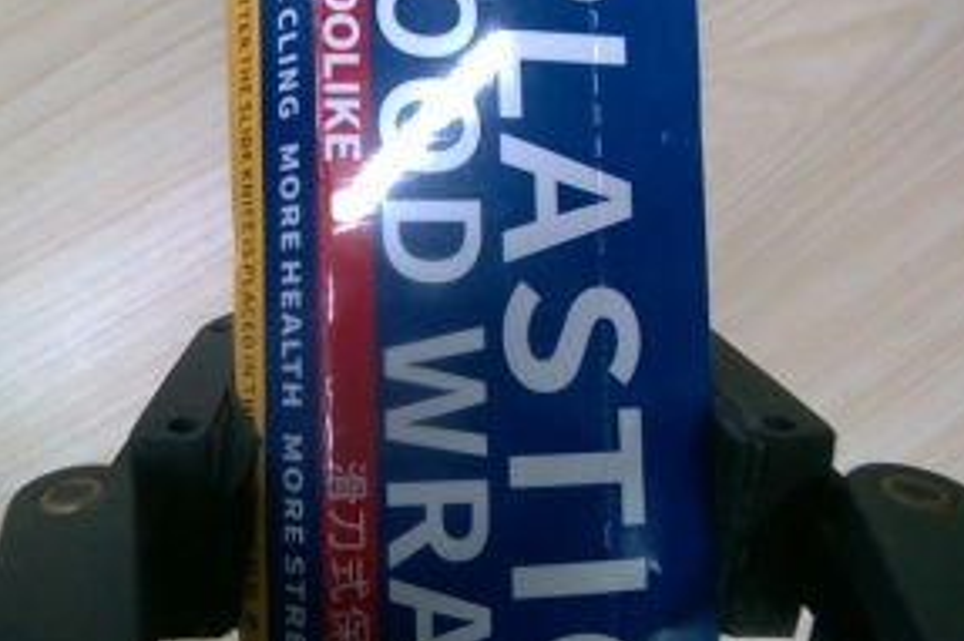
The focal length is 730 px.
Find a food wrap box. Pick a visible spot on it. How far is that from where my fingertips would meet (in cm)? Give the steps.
Where the fingertips would meet: at (442, 364), depth ≈ 11.4 cm
Food wrap box: at (475, 327), depth ≈ 6.5 cm
Forward = object depth − fingertip depth = 6.5 − 11.4 = -4.9 cm
Right of the fingertips ≈ -0.1 cm
Down from the fingertips ≈ -0.6 cm
Distance = √(forward² + right² + down²) = √((-4.9)² + (-0.1)² + (-0.6)²) = 4.9 cm
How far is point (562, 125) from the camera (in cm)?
6.6
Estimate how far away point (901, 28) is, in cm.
26.1
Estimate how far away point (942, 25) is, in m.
0.263
